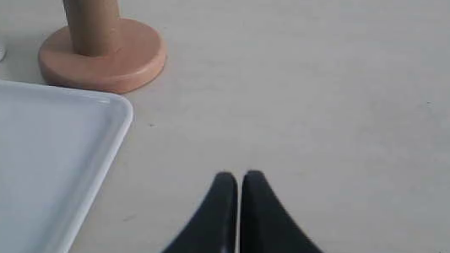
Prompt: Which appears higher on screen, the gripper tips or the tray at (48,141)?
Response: the tray at (48,141)

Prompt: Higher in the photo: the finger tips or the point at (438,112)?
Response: the point at (438,112)

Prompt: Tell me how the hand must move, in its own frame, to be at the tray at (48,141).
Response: 0.161 m to the left; 0.091 m down; 0.217 m forward

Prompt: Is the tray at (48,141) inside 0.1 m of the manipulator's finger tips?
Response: no

